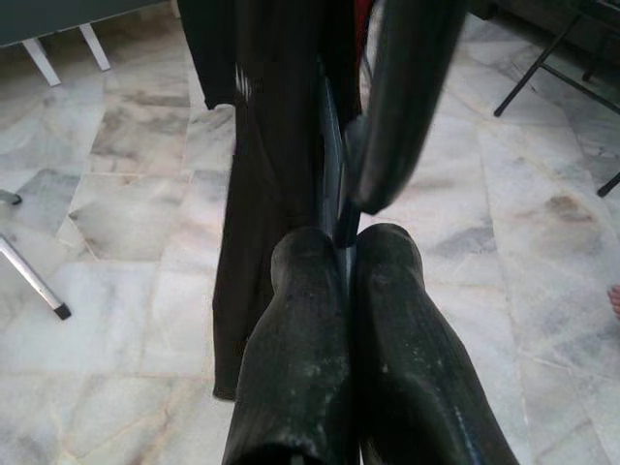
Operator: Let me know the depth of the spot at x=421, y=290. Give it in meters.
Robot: The depth is 0.075 m.
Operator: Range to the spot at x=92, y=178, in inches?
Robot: About 45.1 in from the camera.
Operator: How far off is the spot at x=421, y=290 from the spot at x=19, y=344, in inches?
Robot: The distance is about 41.2 in.
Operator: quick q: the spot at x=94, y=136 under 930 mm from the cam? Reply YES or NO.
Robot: NO
